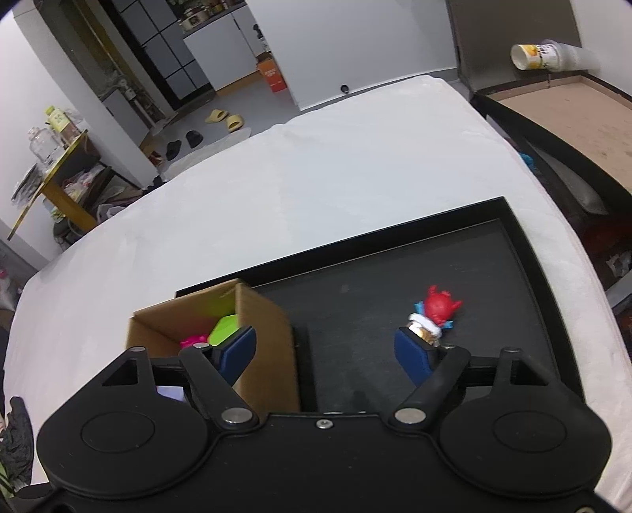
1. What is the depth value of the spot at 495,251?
25.1 cm
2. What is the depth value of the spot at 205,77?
235.4 cm
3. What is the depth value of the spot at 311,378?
25.5 cm
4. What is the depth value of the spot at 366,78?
123.6 cm
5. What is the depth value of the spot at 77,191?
111.6 cm
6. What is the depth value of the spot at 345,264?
30.3 cm
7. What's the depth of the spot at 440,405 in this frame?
5.9 cm
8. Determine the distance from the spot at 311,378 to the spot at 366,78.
142.6 cm
